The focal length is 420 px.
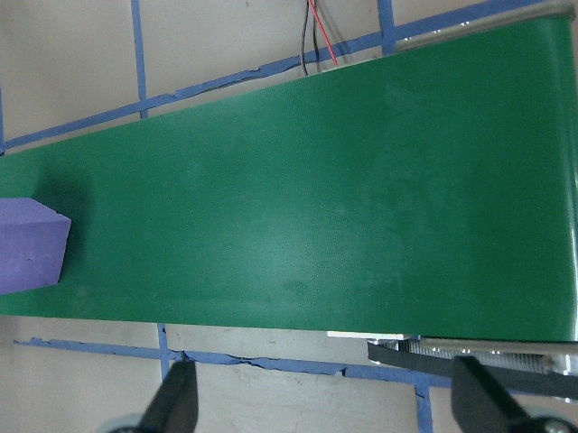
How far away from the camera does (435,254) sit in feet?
0.705

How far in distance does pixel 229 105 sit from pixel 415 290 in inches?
6.31

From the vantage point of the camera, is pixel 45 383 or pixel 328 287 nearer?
pixel 328 287

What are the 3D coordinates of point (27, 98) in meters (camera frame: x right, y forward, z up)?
(-0.311, 0.488, 0.138)

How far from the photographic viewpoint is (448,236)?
8.36 inches

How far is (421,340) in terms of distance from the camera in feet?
0.738

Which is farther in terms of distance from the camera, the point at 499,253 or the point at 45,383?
the point at 45,383

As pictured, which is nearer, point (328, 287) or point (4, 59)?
point (328, 287)

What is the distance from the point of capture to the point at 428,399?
0.286 m

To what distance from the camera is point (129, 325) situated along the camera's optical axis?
1.377ft

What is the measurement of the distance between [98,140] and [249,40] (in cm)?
14.6

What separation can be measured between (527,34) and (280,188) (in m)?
0.148

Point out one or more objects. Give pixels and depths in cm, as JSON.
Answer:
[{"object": "belt", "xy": [316, 207], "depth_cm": 24.4}]

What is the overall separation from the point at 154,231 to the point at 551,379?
25.5 cm

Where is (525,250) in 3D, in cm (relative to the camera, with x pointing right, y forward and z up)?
(11.0, 19.7, -1.6)

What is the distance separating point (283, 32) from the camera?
13.02 inches

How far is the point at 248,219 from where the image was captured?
0.265 m

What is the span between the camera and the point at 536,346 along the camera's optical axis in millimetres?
196
